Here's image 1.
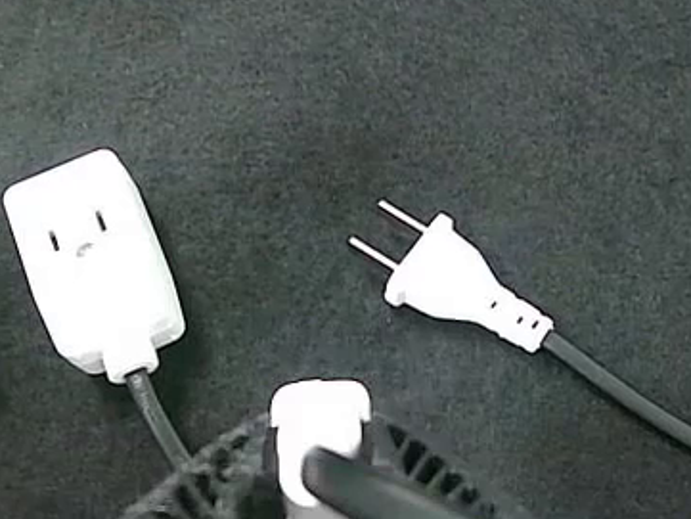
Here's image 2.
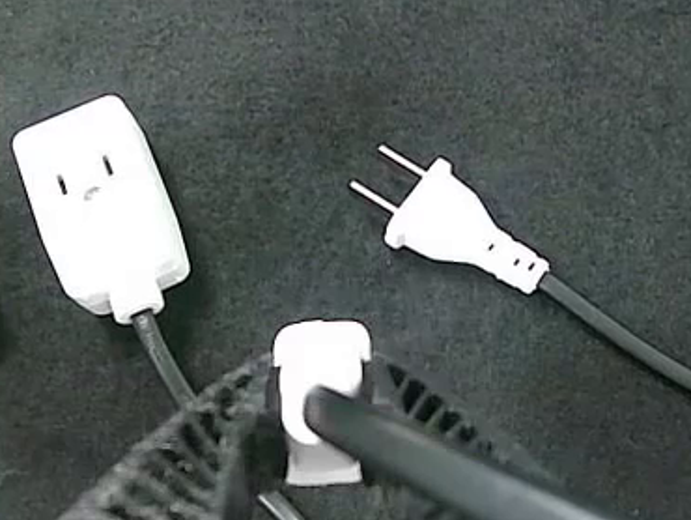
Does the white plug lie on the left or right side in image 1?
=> left
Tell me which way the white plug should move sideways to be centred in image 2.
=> right
